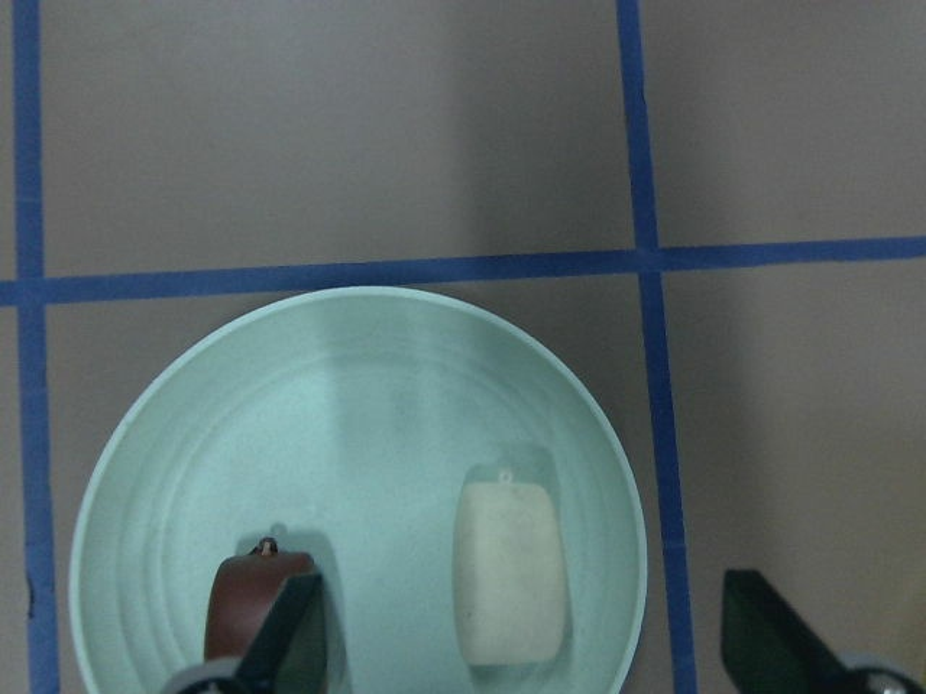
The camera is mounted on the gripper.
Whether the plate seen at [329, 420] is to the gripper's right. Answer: No.
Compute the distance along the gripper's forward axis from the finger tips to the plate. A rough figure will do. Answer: 100mm.
